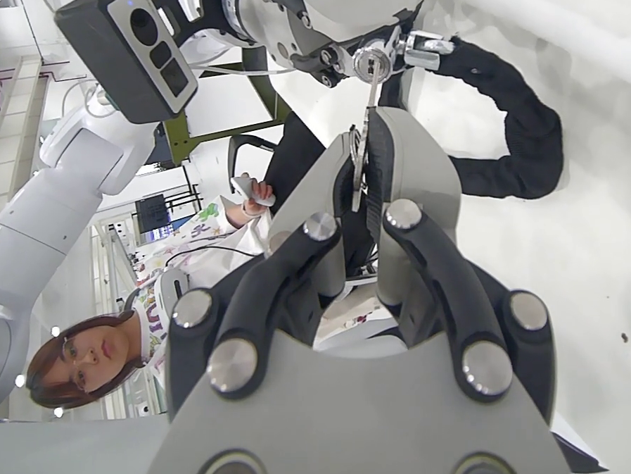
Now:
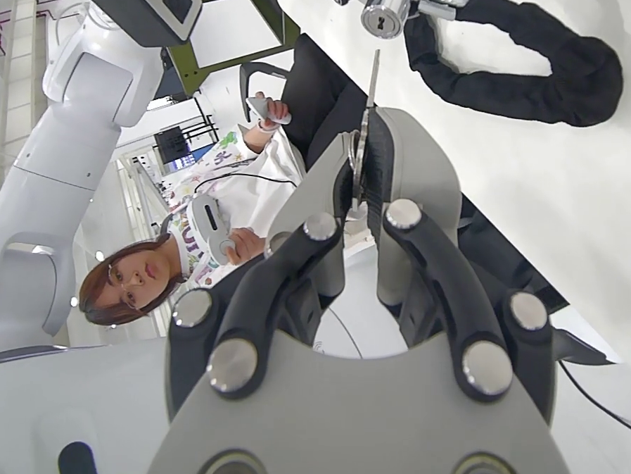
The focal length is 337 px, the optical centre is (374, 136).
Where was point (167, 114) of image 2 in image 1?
[153, 181]
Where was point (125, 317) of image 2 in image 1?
[72, 400]
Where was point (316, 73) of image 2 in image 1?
[301, 151]
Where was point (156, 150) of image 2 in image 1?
[135, 218]
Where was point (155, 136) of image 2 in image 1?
[137, 203]
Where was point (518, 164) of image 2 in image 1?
[483, 243]
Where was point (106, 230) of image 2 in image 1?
[68, 302]
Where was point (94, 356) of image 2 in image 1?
[35, 431]
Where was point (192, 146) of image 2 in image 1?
[173, 215]
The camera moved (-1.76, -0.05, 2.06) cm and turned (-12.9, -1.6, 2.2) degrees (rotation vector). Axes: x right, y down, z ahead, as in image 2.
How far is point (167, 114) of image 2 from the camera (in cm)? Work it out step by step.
In image 1: (153, 181)
Lens distortion: small
Corrected for the turn = (153, 181) rotated by (12.9, 1.6, -2.2) degrees = (168, 113)
Disparity in x = 168 − 167 = 1 px, too small to triangulate
Depth ≈ 523.3 cm
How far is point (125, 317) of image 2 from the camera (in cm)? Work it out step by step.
In image 1: (72, 400)
Lens distortion: too large to triangulate
Depth ≈ 87.0 cm
